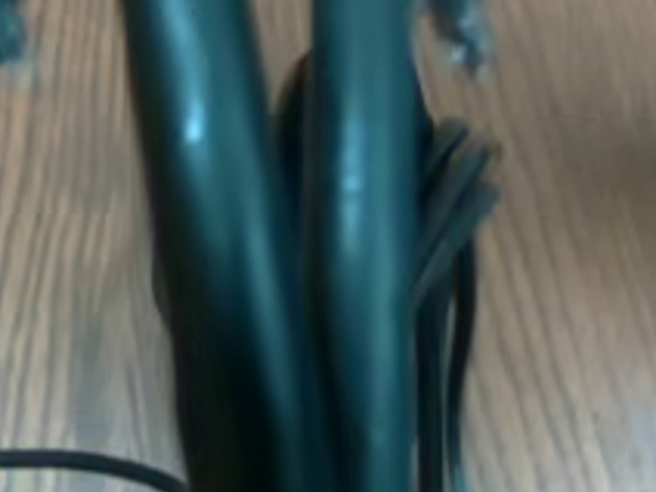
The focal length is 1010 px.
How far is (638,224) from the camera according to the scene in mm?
408

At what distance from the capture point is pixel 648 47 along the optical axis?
1.492 ft

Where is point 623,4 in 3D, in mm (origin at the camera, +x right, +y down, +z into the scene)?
(136, -111, 468)

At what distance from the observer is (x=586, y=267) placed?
396 mm

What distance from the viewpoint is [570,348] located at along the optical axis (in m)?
0.378

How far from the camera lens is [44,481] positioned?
0.338 m

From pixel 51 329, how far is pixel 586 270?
0.205 meters

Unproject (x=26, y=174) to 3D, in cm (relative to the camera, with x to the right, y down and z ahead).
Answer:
(-12.0, -2.8, 39.7)

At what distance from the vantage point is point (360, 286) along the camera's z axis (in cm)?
6.8

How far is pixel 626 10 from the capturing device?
18.33 inches

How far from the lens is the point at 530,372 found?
0.372 metres

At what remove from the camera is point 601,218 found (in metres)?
0.408

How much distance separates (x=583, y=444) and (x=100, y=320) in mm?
181

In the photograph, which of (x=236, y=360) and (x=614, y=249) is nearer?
(x=236, y=360)

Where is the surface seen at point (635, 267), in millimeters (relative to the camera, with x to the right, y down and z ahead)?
(121, 9, 398)

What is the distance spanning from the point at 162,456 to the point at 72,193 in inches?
4.49

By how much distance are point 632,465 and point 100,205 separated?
0.221 m
